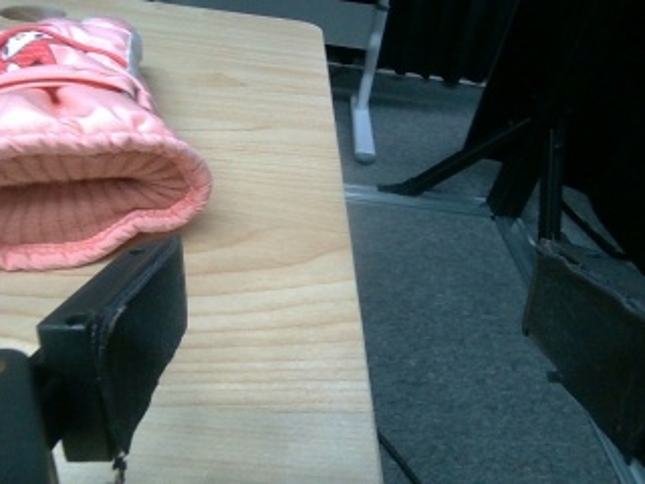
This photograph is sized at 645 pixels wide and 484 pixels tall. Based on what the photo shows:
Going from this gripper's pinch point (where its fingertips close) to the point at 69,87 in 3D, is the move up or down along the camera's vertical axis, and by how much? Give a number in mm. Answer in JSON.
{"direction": "up", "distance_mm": 64}

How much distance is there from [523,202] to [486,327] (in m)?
0.460

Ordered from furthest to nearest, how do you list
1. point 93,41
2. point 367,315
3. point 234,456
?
point 367,315 → point 93,41 → point 234,456

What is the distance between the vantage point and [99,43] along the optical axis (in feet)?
0.669

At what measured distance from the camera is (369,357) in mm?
856

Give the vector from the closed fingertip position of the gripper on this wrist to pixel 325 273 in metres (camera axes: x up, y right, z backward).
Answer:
(-0.004, -0.005, -0.063)

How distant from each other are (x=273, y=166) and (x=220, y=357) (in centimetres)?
12.0

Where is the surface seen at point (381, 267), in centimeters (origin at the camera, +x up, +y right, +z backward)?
(-6.1, 14.2, -105.6)

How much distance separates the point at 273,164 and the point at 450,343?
78.0 cm

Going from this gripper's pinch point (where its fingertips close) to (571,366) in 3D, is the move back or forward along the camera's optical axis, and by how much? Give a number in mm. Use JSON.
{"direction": "back", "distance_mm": 30}

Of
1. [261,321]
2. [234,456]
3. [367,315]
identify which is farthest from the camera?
[367,315]

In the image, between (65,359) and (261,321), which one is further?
(261,321)

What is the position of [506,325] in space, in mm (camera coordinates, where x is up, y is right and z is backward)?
(-185, 407, -976)

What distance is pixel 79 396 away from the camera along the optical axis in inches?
2.47

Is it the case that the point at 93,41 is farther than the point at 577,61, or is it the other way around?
the point at 577,61

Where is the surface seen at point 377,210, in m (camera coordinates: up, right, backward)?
(0.087, 0.153, -1.225)

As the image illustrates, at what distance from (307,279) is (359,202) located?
3.564 feet

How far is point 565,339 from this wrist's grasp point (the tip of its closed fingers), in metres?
0.050

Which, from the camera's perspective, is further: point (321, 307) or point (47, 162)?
point (321, 307)

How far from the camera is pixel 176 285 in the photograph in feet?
0.299

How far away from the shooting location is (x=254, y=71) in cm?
32.8

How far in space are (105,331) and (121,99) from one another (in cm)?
11.4

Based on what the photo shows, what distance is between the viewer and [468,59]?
2.032 m

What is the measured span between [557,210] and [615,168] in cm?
19.6

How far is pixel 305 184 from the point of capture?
22.2cm

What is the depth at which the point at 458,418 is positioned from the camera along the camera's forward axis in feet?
2.578

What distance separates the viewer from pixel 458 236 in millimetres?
1192
